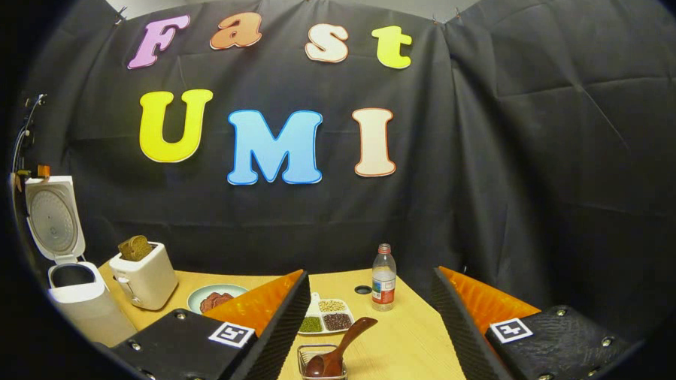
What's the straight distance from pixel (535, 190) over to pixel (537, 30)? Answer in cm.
77.1 cm
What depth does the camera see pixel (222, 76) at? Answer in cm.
79.0 cm
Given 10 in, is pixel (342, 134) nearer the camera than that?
Nope
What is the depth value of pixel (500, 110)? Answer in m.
0.745 m
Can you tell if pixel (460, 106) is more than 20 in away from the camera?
Yep
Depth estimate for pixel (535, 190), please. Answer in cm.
61.7 cm
